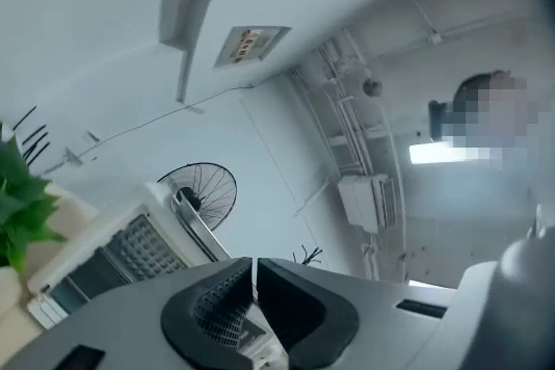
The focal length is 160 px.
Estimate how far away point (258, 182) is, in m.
1.824
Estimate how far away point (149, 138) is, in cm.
125.7
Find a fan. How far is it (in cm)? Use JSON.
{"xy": [207, 185], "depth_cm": 117.6}
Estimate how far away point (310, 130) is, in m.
2.225
